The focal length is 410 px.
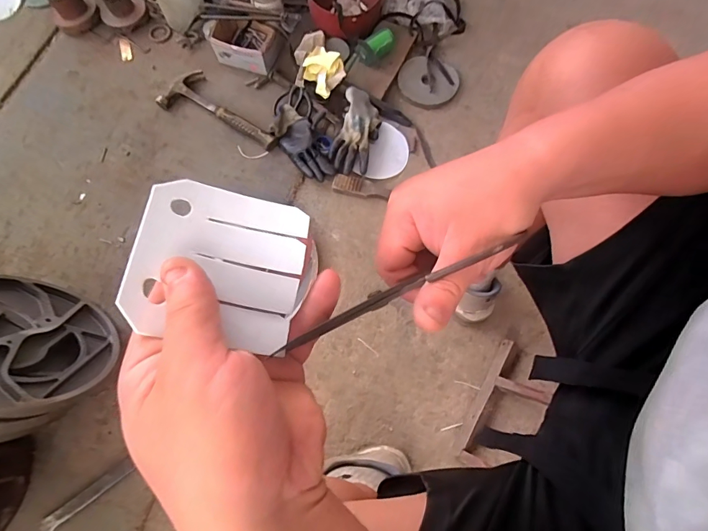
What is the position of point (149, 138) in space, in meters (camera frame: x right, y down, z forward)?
(-0.529, -0.328, 1.060)

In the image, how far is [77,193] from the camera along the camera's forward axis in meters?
0.999

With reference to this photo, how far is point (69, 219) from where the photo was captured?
970 mm

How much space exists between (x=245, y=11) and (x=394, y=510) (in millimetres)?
1238

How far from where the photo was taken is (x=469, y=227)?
25.1 centimetres

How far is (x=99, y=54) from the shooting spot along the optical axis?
1167 mm

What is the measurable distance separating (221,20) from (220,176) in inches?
18.39

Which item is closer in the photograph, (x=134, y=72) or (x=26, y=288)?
(x=26, y=288)

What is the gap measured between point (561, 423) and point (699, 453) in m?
0.213

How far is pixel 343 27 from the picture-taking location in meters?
1.138

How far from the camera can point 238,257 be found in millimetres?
231

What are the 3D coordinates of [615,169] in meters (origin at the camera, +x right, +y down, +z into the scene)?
(0.183, -0.067, 0.286)

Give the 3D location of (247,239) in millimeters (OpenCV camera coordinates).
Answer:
(-62, -15, 237)

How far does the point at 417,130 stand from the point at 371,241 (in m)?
0.350

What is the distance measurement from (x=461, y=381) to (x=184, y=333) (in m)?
0.750

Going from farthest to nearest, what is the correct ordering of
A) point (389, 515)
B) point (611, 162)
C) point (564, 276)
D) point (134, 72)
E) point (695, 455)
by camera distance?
point (134, 72)
point (564, 276)
point (389, 515)
point (611, 162)
point (695, 455)

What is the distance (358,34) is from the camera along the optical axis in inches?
45.60

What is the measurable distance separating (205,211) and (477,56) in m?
1.183

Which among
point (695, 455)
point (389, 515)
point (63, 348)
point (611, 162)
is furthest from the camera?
point (63, 348)

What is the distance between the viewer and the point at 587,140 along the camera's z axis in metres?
0.268

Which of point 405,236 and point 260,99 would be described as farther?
point 260,99

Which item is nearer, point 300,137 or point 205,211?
point 205,211

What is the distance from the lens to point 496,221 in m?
0.252
